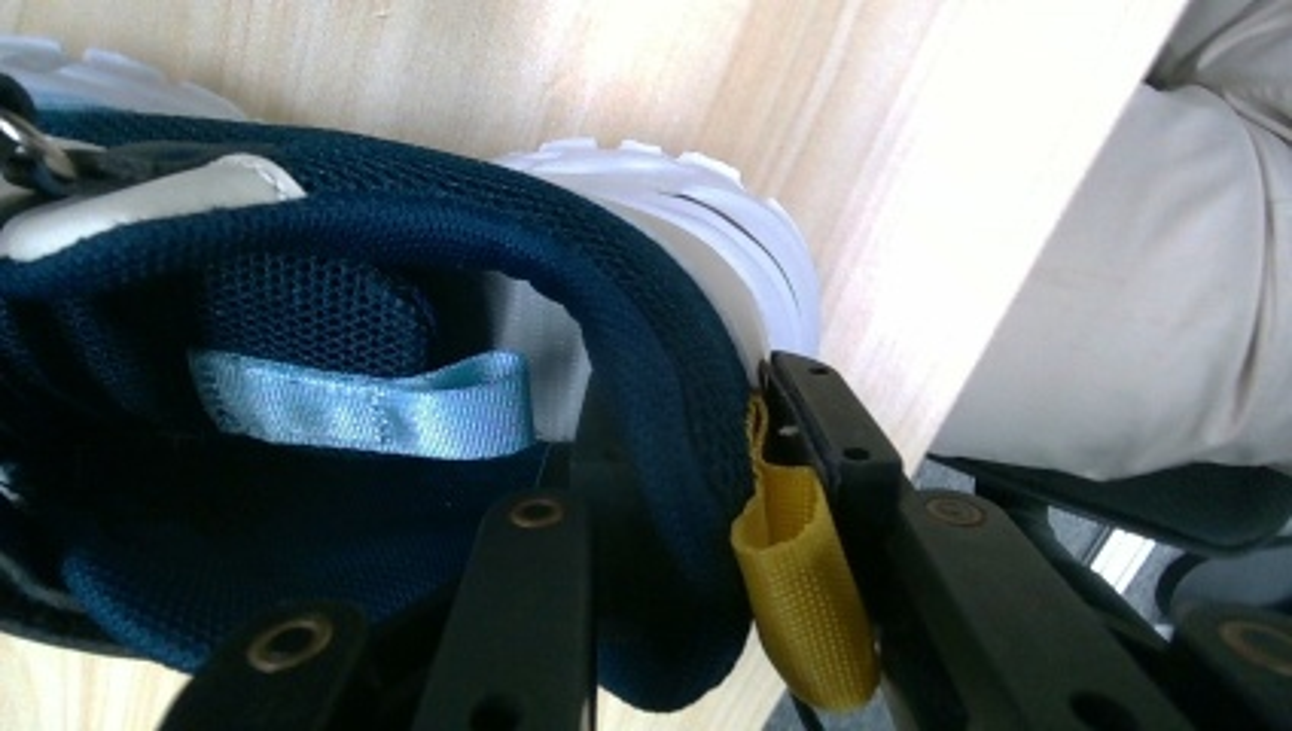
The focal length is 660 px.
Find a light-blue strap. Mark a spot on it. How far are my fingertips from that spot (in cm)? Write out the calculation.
Where the fingertips would meet: pixel (703, 409), depth: about 11.4 cm
Light-blue strap: pixel (446, 415), depth: about 10.1 cm
Forward = object depth - fingertip depth = 10.1 - 11.4 = -1.3 cm
Right of the fingertips: about -4.0 cm
Down from the fingertips: about 0.0 cm
Straight-line distance = sqrt(forward^2 + right^2 + down^2) = sqrt((-1.3)^2 + (-4.0)^2 + 0.0^2) = 4.2 cm
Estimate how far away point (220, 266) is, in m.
0.09
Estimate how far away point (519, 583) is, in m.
0.06
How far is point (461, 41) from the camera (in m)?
0.16
